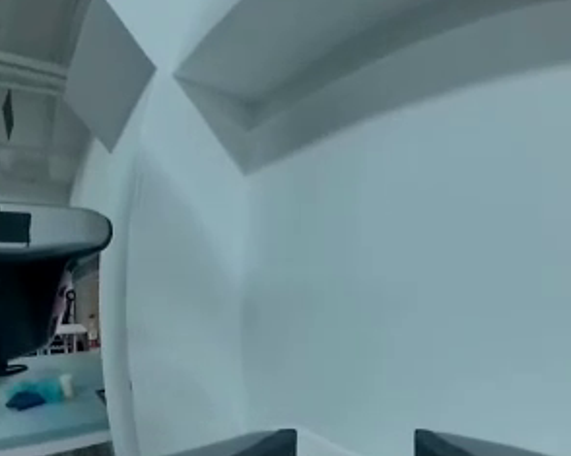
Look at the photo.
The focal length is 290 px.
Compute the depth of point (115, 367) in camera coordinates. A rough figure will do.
49 cm
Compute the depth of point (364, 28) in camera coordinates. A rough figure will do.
39 cm
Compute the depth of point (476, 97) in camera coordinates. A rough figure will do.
27 cm
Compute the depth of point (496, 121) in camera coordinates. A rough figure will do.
25 cm
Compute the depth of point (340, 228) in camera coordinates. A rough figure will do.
38 cm
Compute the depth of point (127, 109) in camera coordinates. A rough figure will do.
63 cm
